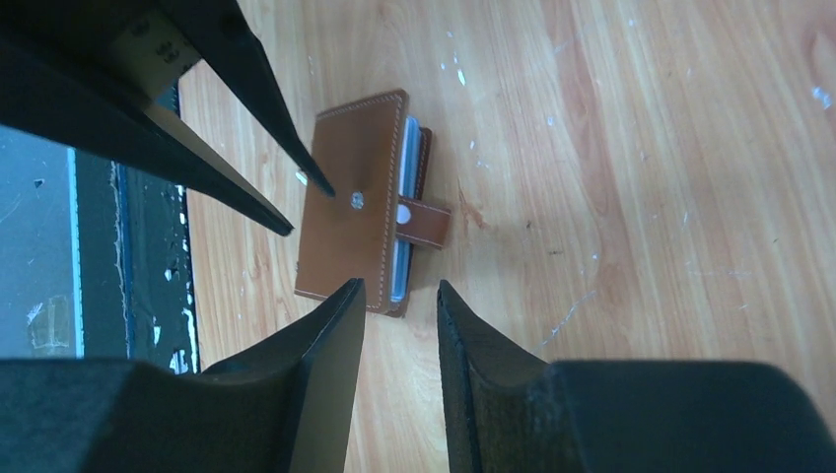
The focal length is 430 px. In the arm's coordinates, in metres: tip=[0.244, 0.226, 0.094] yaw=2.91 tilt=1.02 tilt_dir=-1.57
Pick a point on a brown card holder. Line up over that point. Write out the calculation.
Brown card holder: pixel (352, 229)
Where the gripper would land: (454, 288)
Gap right in the picture ≈ -0.042 m
Gap up in the picture ≈ 0.028 m
Picture right, in the arm's axes = (cos(yaw), sin(yaw)) = (cos(2.91), sin(2.91)) = (-0.973, 0.230)
Picture up, in the arm's axes = (-sin(yaw), cos(yaw)) = (-0.230, -0.973)
Move = gap right · picture right + gap up · picture up = -0.042 · (-0.973, 0.230) + 0.028 · (-0.230, -0.973) = (0.034, -0.037) m
Target = tip + move = (0.244, 0.226) + (0.034, -0.037) = (0.278, 0.189) m
Distance to move = √(0.034² + (-0.037)²) = 0.050 m
Lined up before moving (within 0.02 m)? 0.050 ≥ 0.02, so no
